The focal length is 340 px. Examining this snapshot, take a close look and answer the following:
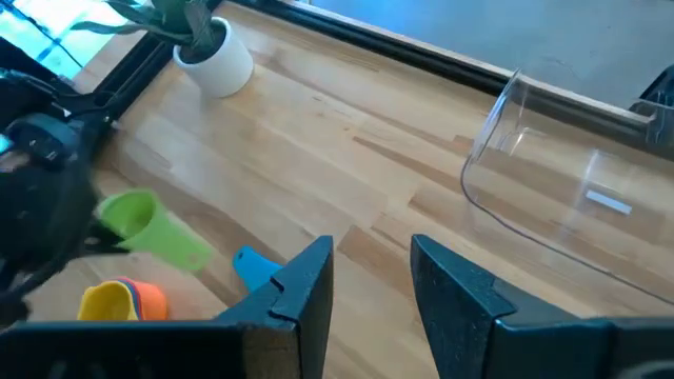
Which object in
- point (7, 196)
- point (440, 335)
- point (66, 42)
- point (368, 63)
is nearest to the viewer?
point (440, 335)

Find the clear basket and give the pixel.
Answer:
(570,200)

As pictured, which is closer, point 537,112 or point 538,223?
point 538,223

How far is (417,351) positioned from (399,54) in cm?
38.8

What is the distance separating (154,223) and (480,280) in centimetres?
34.3

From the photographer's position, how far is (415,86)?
0.474 metres

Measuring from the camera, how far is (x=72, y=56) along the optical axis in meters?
0.727

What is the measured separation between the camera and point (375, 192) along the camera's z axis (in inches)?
16.92

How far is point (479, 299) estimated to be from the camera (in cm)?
6.5

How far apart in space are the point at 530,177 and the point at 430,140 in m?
0.124

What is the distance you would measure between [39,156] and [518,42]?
1676 mm

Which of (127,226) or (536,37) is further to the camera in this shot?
(536,37)

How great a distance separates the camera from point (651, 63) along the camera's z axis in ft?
4.179

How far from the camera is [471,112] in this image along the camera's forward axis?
438 mm

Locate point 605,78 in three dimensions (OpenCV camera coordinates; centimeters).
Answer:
(100.6, -43.2, 130.0)

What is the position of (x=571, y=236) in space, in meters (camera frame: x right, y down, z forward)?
(0.240, 0.048, 0.357)

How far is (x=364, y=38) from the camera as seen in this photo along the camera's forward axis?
1.687ft

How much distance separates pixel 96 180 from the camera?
21.88 inches
